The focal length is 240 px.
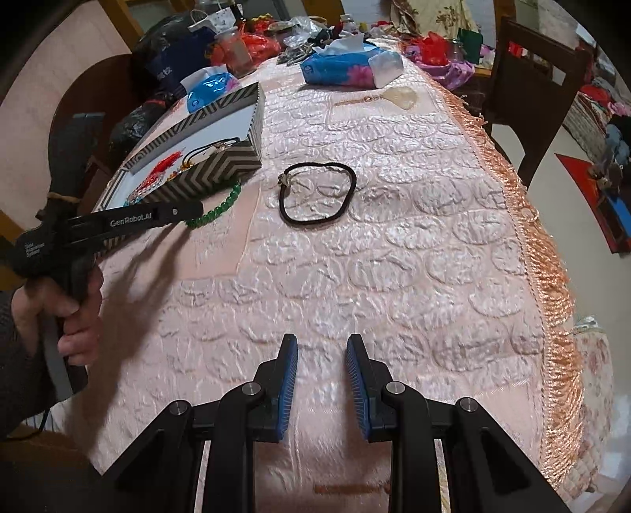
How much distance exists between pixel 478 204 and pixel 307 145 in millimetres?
168

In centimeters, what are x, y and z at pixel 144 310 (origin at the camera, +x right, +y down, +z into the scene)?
(-16.3, 2.8, 18.7)

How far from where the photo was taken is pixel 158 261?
20.9 centimetres

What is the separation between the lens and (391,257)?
0.474ft

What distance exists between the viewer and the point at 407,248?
0.472 feet

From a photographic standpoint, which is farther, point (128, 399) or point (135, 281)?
point (135, 281)

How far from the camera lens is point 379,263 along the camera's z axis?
5.71 inches

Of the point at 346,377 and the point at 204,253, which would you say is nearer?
the point at 346,377

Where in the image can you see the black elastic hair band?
(316, 193)

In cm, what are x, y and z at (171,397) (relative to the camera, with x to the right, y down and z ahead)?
(-10.8, 8.7, 14.2)

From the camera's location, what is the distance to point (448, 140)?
0.175 m

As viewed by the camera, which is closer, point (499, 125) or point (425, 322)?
point (425, 322)

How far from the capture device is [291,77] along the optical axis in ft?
1.180

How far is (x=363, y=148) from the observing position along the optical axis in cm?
19.6

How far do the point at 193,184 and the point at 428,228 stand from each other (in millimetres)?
226

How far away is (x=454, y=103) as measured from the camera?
199mm

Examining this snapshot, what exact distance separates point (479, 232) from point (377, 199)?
76mm

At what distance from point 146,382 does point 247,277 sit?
0.419 ft
